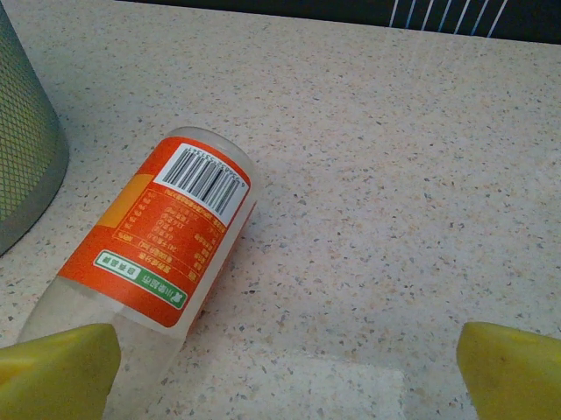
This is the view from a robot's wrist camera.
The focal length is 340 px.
<question>Before approaching the orange-label bottle at <146, 254>, how far must I move horizontally and vertically to be lined up? [inches]</question>
<answer>Roughly 2.0 inches to the left and 0.1 inches up.</answer>
<question>How far ahead of the fingertips, along the gripper's axis, is the orange-label bottle at <146, 254>? [inches]</question>
<answer>Something like 1.6 inches.</answer>
